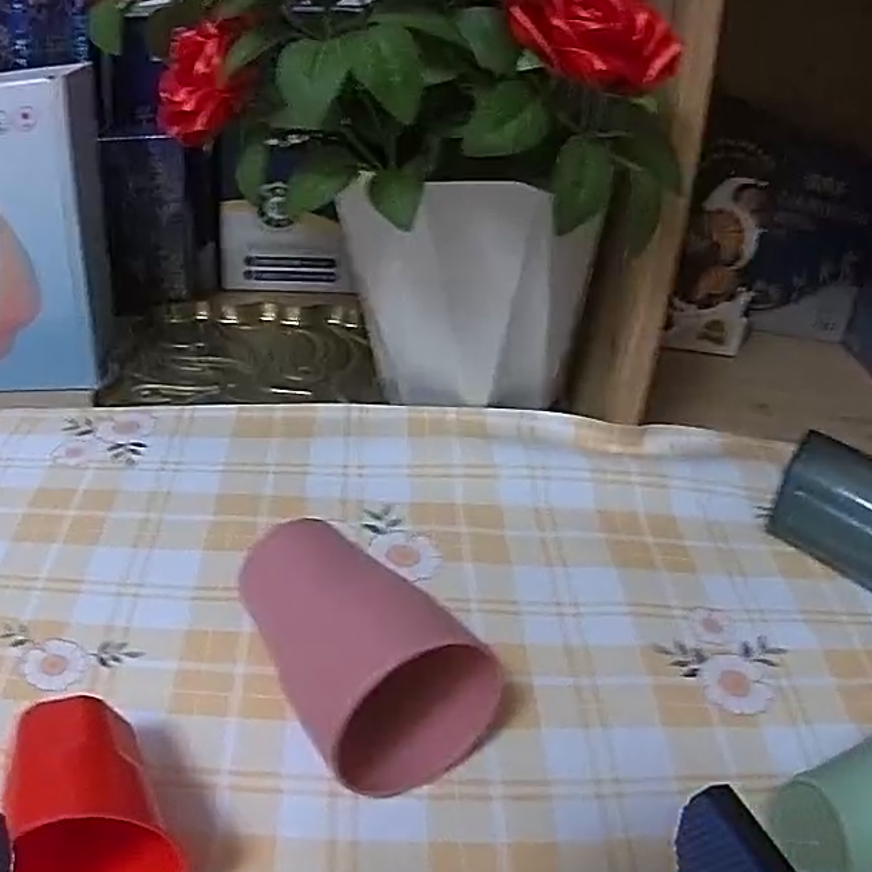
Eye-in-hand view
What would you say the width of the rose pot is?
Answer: 138 mm
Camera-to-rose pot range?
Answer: 459 mm
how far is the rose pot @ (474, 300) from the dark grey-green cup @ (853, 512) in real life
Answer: 251 mm
